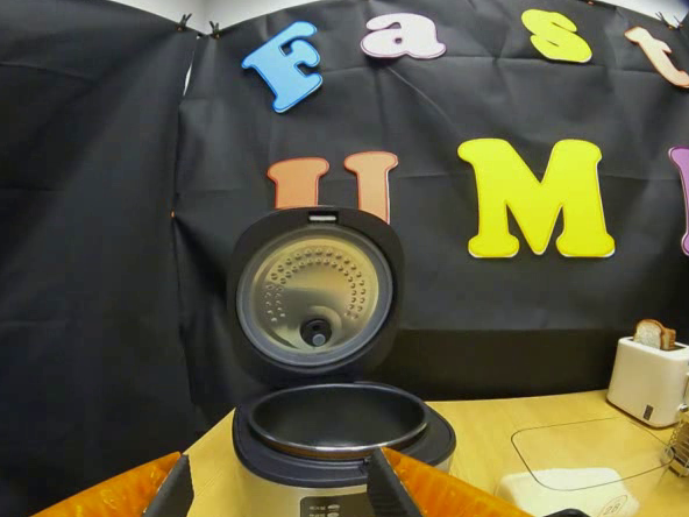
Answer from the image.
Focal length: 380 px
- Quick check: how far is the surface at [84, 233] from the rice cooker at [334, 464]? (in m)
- 0.79 m
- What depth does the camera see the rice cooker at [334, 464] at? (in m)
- 0.24 m
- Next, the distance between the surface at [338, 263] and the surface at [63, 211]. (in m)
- 0.68 m
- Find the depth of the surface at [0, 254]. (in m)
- 0.52 m
